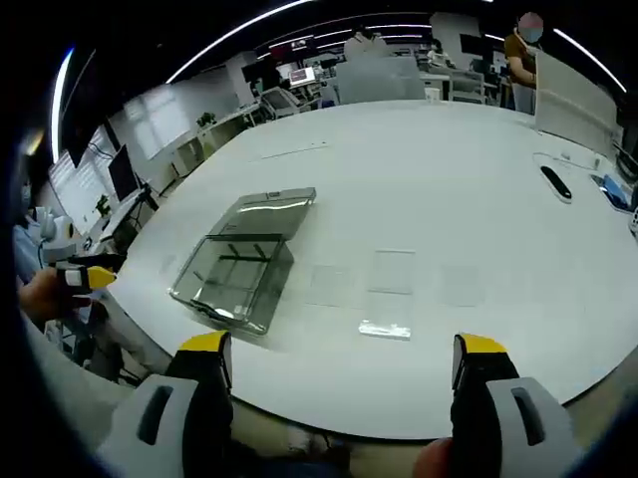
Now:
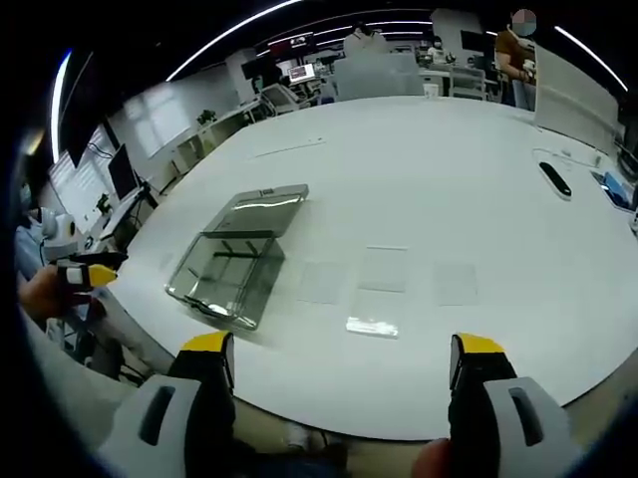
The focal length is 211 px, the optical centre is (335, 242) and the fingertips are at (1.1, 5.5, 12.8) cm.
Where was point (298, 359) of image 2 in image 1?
[308, 363]
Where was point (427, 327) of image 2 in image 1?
[433, 328]
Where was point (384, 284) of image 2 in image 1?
[392, 286]
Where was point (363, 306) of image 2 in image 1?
[371, 308]
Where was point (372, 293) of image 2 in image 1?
[380, 295]
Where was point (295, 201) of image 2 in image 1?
[303, 204]
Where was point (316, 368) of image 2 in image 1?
[326, 371]
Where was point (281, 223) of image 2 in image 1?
[290, 226]
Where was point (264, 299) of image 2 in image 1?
[274, 302]
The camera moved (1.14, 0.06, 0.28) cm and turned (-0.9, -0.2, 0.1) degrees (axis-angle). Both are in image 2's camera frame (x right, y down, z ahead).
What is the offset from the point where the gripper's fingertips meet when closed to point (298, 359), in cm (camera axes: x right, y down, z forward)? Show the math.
Same point in image 1: (308, 363)
Lens distortion: too large to triangulate
Depth ≈ 18.3 cm
Right of the camera ≈ -3.7 cm
Down from the camera ≈ 11.7 cm
From the fingertips = (right, down, depth) - fingertips = (-3.7, 11.7, 18.3) - (1.1, 5.5, 12.8) = (-4.8, 6.2, 5.5) cm
Between the fingers? no
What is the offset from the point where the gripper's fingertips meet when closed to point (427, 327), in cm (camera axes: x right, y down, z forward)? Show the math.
Same point in image 1: (433, 328)
Lens distortion: too large to triangulate
Depth ≈ 17.6 cm
Right of the camera ≈ 8.8 cm
Down from the camera ≈ 8.1 cm
From the fingertips = (right, down, depth) - fingertips = (8.8, 8.1, 17.6) - (1.1, 5.5, 12.8) = (7.7, 2.6, 4.8) cm
Between the fingers? no
